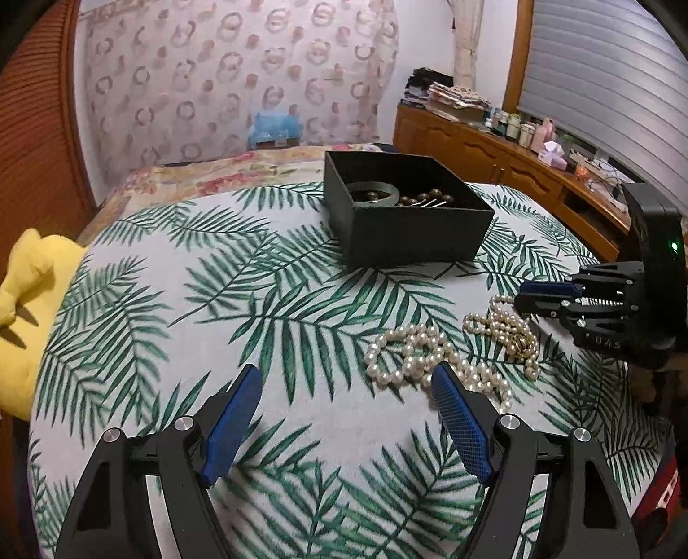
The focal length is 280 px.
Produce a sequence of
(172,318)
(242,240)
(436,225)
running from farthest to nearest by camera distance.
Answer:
1. (242,240)
2. (436,225)
3. (172,318)

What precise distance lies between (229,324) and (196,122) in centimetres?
200.2

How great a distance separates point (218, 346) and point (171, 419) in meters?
0.056

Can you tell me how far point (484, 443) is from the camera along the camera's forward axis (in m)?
0.062

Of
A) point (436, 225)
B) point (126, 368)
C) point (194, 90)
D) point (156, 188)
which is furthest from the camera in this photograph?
point (194, 90)

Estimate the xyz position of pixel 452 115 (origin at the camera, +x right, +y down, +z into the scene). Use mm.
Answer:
(697, -1085, 1476)

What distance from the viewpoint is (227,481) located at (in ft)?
0.332

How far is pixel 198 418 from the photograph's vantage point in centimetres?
7.4

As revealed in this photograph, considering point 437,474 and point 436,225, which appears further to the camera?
point 436,225

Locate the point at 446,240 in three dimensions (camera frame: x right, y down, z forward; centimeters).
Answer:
(8.6, -3.4, 22.0)

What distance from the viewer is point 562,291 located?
0.591 ft

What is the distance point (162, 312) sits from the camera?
172 mm

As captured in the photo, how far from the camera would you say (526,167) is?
108.0 centimetres

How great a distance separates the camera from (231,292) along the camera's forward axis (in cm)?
19.3

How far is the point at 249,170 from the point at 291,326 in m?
1.121

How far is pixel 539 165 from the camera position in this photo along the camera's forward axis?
1.002m

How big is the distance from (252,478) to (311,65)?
218.6cm

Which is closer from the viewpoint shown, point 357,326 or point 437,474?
point 437,474

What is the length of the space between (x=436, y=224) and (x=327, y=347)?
0.124 m

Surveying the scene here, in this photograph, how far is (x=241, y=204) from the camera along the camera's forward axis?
28.7 cm

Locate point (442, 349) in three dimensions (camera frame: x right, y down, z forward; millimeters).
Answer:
(63, 44, 165)

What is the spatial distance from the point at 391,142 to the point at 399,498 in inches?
96.11

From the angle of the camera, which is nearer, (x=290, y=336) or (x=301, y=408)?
(x=301, y=408)
